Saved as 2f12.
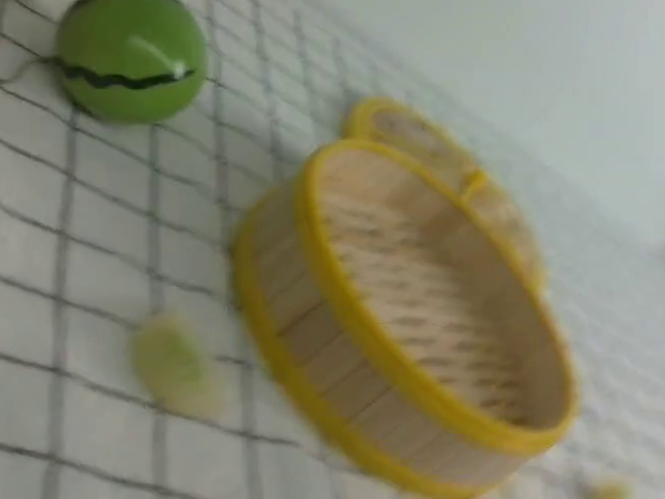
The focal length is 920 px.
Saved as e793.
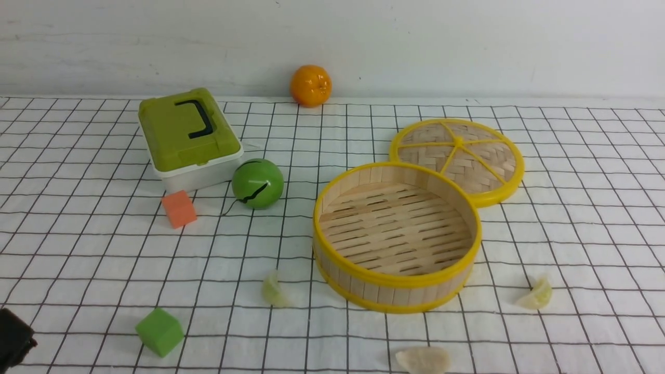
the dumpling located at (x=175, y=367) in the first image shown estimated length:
52 mm.
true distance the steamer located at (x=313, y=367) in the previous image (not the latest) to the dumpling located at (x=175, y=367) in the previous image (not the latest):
72 mm.
